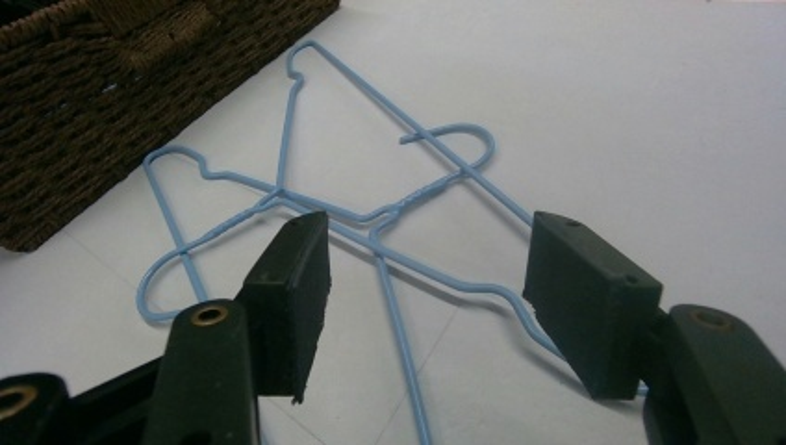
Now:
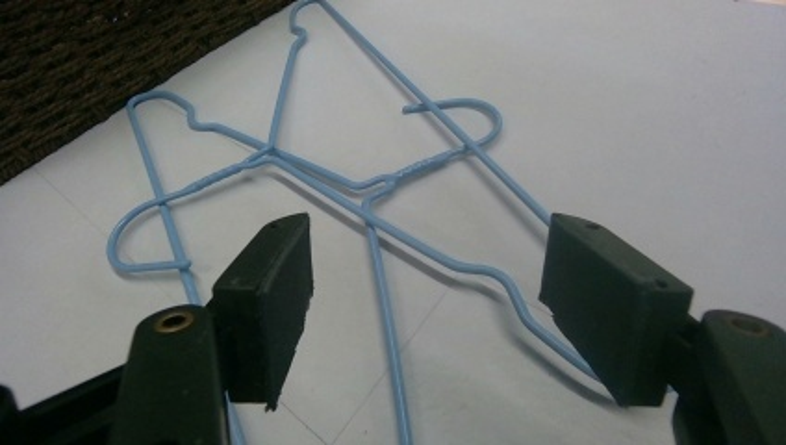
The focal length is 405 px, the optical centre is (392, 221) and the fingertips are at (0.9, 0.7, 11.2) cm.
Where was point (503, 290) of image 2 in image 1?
[508, 305]
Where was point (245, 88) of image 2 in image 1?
[251, 134]
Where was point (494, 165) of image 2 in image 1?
[490, 186]
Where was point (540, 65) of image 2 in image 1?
[526, 85]
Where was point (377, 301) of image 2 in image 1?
[391, 327]
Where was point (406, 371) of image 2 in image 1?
[424, 391]
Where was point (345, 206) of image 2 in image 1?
[353, 239]
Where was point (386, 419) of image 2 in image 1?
[409, 439]
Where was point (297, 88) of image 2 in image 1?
[299, 130]
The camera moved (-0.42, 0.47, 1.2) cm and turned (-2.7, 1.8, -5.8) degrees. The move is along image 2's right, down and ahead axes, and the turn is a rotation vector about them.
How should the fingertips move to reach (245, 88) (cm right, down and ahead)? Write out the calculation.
Match in image 1: (251, 134)
Lens distortion: small, but there's too little parallax to triangulate reliably
Estimated depth ≈ 30.1 cm
Right of the camera = (x - centre x) · depth / focal length = (245 - 392) · 30.1 / 405 = -10.9 cm
Down from the camera = (y - centre y) · depth / focal length = (88 - 221) · 30.1 / 405 = -9.9 cm
From the fingertips = (right, down, depth) - fingertips = (-10.9, -9.9, 30.1) - (0.9, 0.7, 11.2) = (-11.8, -10.6, 18.9) cm
Between the fingers? no
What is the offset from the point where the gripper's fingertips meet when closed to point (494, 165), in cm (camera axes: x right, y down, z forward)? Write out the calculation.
Match in image 1: (490, 186)
Lens distortion: small
With the camera's turn undone = (490, 186) rotated by (2.7, -1.8, 5.8) degrees = (481, 176)
Disparity in x = 481 - 494 = -13 px
Pixels from centre = 481 - 392 = 89 px
Depth = (focal length · move right - pixels from centre · move ahead) / disparity = (405 · (-0.42) - 89 · 1.2) / (-13) = (-170.1 - 106.8) / (-13) = -276.9 / (-13) = 21.3 cm
Right of the camera = (x - centre x) · depth / focal length = (494 - 392) · 21.3 / 405 = 5.4 cm
Down from the camera = (y - centre y) · depth / focal length = (165 - 221) · 21.3 / 405 = -2.9 cm
From the fingertips = (right, down, depth) - fingertips = (5.4, -2.9, 21.3) - (0.9, 0.7, 11.2) = (4.5, -3.6, 10.1) cm
Between the fingers? no
